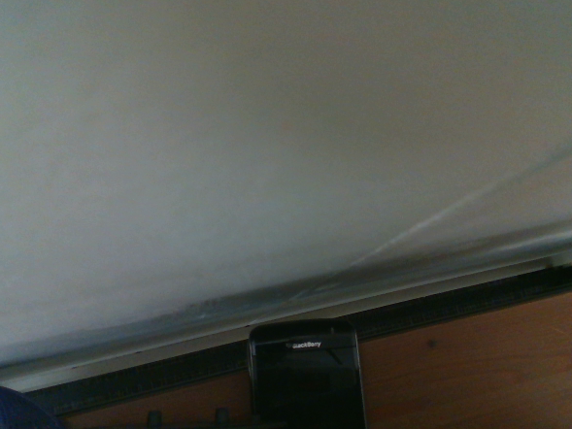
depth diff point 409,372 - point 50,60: 2 inches.
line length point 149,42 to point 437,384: 9 inches.
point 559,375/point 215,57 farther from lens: Point 559,375.
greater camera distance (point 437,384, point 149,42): Point 437,384.
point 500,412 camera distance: 13 inches.
